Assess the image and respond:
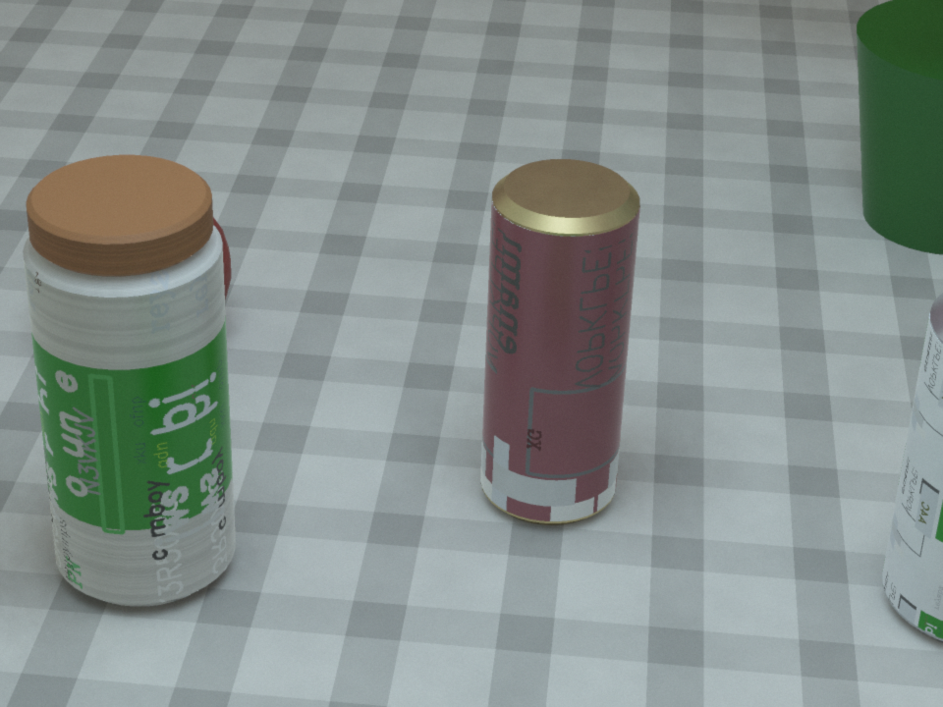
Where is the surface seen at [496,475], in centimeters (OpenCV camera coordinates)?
(1.0, 4.7, 74.9)

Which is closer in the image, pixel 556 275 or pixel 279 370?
pixel 556 275

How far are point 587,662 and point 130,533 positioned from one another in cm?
16.5

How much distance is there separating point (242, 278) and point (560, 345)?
0.243 metres

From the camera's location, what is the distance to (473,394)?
32.61 inches

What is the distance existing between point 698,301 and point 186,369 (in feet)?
1.033

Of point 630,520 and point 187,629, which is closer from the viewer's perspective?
point 187,629

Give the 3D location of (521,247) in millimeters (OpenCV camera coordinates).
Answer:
(17, -37, 689)

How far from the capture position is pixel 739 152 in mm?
1026

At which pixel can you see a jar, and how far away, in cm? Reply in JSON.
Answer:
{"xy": [132, 376], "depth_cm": 64.6}

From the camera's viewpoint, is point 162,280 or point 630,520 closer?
point 162,280

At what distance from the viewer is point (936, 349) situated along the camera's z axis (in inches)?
25.81

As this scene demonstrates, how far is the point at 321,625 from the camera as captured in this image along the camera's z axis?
700mm

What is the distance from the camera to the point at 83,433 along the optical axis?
661 mm

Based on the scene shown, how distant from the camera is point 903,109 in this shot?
2.958ft

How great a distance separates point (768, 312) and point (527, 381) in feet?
0.692

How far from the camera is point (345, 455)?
0.789m

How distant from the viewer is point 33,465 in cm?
77.6
